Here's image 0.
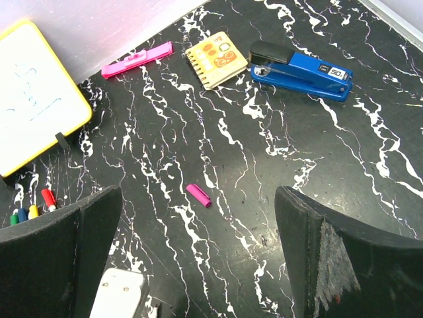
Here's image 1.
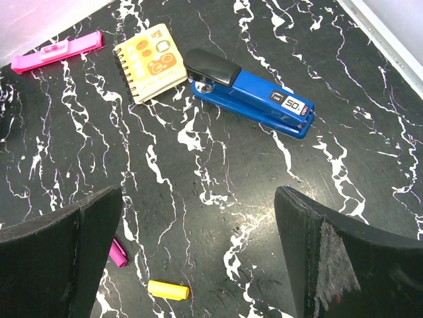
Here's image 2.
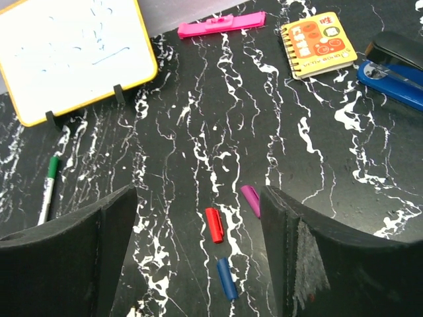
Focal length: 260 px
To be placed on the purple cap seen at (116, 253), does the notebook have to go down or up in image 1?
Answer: down
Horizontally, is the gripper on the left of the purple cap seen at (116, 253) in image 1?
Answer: no
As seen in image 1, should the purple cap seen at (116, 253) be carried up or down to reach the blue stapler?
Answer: up
